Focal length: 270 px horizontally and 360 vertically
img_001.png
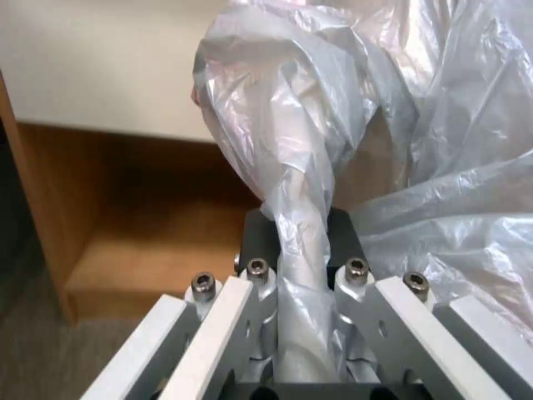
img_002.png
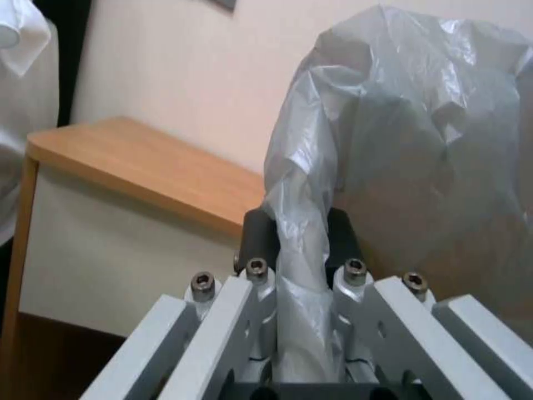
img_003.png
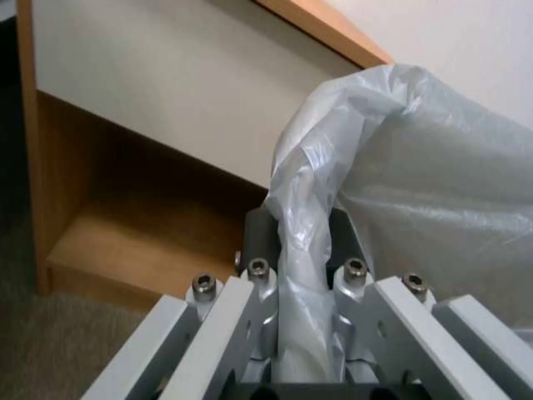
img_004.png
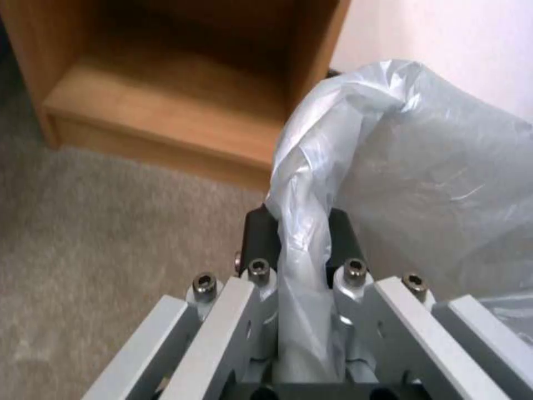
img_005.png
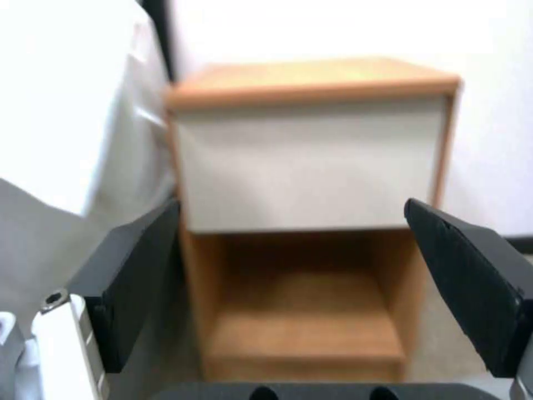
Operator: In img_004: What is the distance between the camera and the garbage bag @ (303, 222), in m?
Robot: Approximately 0.105 metres
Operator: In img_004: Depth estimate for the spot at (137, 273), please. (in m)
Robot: Approximately 0.375 metres
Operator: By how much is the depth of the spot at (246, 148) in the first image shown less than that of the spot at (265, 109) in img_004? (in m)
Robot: 0.380 metres
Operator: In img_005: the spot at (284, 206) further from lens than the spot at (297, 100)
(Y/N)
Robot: Y
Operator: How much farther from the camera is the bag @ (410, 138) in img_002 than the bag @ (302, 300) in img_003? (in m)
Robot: 0.023 metres
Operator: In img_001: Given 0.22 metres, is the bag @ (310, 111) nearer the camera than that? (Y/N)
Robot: Y
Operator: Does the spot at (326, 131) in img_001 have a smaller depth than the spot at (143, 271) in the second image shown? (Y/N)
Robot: Y
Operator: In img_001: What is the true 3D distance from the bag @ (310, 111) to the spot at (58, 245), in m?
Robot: Approximately 0.437 metres
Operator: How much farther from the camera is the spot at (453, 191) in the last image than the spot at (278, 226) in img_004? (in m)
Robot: 0.601 metres
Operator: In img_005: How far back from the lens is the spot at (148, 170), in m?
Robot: Approximately 0.415 metres
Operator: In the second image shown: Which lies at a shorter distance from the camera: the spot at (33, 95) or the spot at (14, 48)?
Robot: The spot at (14, 48)
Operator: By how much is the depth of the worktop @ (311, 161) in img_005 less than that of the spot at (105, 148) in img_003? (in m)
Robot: 0.136 metres
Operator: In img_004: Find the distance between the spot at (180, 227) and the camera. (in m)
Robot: Approximately 0.423 metres
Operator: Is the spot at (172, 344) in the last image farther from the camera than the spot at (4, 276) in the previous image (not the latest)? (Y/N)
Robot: Y
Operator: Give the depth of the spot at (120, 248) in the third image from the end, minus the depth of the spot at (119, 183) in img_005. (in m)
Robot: 0.109 metres
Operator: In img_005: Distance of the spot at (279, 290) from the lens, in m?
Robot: Approximately 0.618 metres
